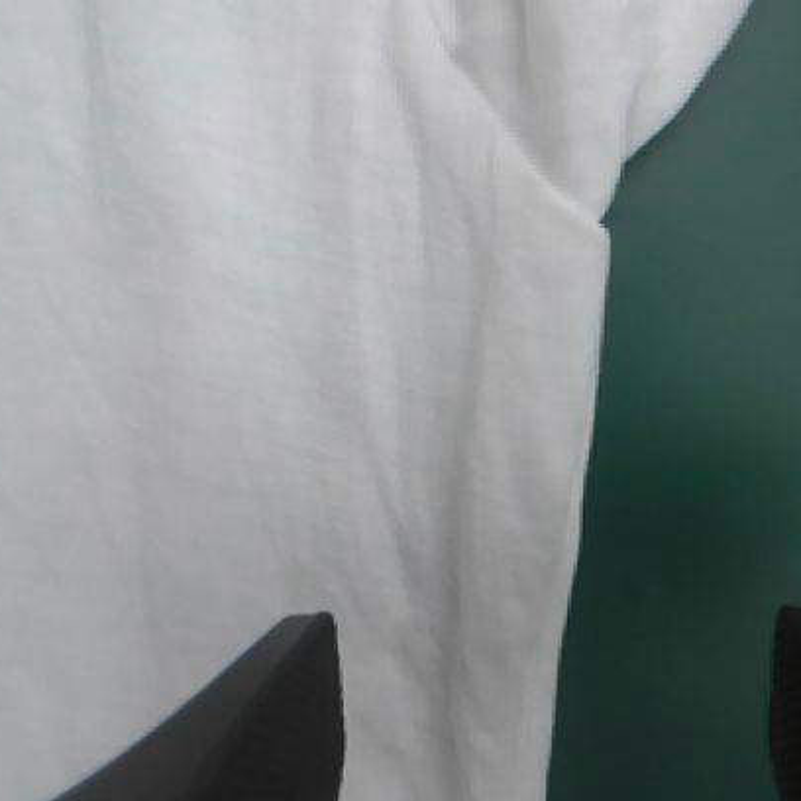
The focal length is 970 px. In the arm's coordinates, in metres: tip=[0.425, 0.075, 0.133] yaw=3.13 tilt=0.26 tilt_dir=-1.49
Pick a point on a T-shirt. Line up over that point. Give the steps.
T-shirt: at (258, 264)
Spot straight below the gripper: (547, 574)
Offset right in the picture ≈ -0.052 m
Offset up in the picture ≈ 0.053 m
Picture right, in the arm's axes = (cos(yaw), sin(yaw)) = (cos(3.13), sin(3.13)) = (-1.000, 0.012)
Picture up, in the arm's axes = (-sin(yaw), cos(yaw)) = (-0.012, -1.000)
Move = offset right × picture right + offset up × picture up = -0.052 × (-1.000, 0.012) + 0.053 × (-0.012, -1.000) = (0.051, -0.054) m
Target = tip + move = (0.425, 0.075) + (0.051, -0.054) = (0.476, 0.021) m
Length of the move = √(0.051² + (-0.054)²) = 0.074 m
Already lined up (within 0.02 m)? 0.074 ≥ 0.02, so no
